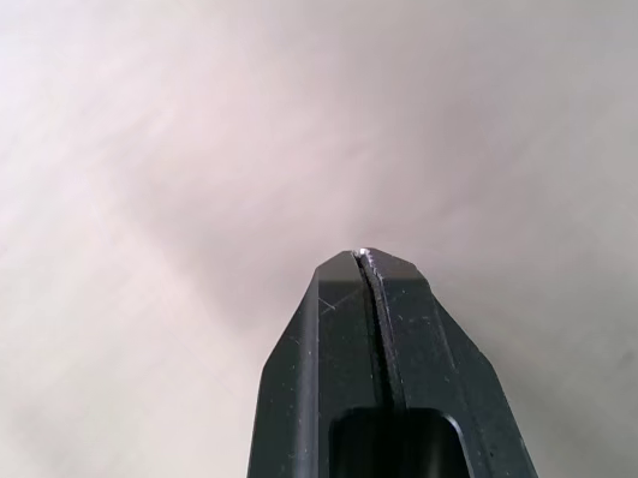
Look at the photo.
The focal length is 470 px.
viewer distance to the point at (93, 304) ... 11.0 centimetres.
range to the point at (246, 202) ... 10.6 centimetres.
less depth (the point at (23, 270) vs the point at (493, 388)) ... The point at (493, 388).
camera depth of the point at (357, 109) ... 10.4 centimetres.
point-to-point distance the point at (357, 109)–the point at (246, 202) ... 3.2 centimetres.
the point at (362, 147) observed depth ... 10.4 centimetres.
